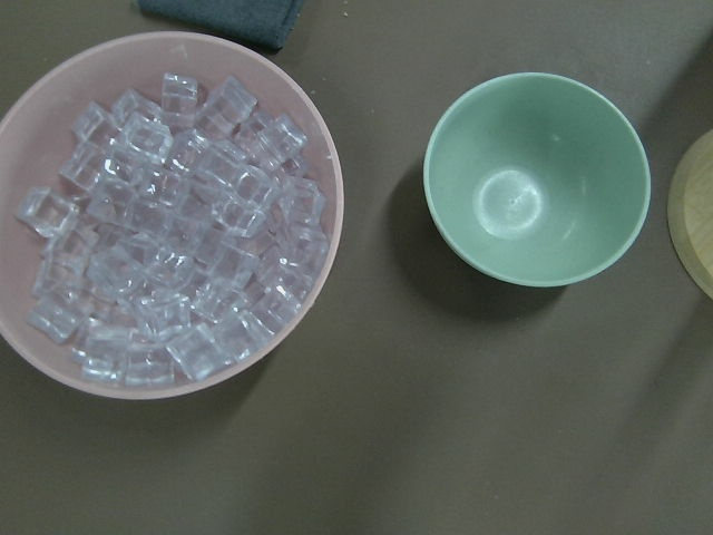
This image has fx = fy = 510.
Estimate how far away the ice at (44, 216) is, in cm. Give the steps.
Physical size ≈ 2.5 cm
Opposite edges: (35, 229), (59, 195)
Size in pixels = √((59 - 35)² + (229 - 195)²) = 42 px
Depth = focal length · physical size / size in pixels = 510 · 2.5 / 42 = 30.4 cm
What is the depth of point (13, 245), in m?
0.29
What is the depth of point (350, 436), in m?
0.34
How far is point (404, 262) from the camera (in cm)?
35.8
